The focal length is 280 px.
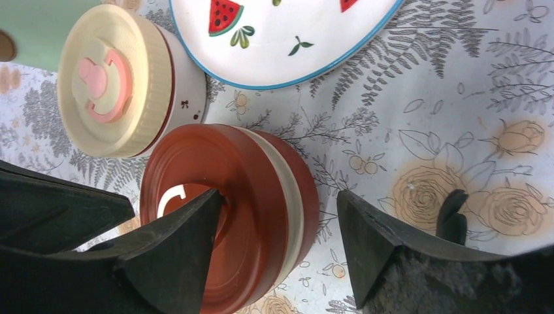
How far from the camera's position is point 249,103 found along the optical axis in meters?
0.228

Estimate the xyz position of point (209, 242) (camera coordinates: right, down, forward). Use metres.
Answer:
(-0.031, 0.037, 0.126)

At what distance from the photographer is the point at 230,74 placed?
0.717ft

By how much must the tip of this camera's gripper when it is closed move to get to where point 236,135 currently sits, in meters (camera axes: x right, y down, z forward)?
(-0.023, -0.032, 0.010)

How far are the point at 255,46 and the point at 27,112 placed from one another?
0.403 meters

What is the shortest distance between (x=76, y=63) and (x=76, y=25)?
29 millimetres

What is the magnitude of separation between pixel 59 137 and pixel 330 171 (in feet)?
1.210

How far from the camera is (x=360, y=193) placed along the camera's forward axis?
18.9 centimetres

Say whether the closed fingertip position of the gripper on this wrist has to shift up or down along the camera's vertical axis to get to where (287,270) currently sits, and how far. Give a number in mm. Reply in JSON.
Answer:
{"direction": "down", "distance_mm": 49}

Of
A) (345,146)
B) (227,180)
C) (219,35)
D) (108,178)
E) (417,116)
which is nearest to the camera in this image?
(227,180)

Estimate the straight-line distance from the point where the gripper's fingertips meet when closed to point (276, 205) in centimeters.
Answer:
0.6

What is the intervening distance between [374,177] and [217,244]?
106 millimetres

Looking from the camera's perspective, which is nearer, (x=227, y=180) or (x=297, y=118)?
(x=227, y=180)

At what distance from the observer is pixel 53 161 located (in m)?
0.377

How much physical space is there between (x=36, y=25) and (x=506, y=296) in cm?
37.9

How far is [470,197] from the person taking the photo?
0.524 feet

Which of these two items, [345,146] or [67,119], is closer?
[345,146]

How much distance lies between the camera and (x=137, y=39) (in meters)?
0.198

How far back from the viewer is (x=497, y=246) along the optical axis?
0.154 metres

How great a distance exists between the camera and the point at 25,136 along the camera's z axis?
1.361 feet

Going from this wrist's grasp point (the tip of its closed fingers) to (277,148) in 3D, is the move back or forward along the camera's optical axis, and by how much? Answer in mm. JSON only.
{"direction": "forward", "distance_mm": 32}

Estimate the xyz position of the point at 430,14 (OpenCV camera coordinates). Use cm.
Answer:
(9.0, -8.7, 16.7)

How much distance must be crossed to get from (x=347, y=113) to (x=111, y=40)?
0.608ft

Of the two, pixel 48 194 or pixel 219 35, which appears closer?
pixel 48 194

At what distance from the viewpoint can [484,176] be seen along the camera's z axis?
0.513 feet

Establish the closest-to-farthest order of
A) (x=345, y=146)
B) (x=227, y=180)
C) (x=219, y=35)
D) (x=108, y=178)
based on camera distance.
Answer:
(x=227, y=180) → (x=345, y=146) → (x=219, y=35) → (x=108, y=178)

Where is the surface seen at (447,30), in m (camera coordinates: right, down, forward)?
(0.098, -0.076, 0.163)
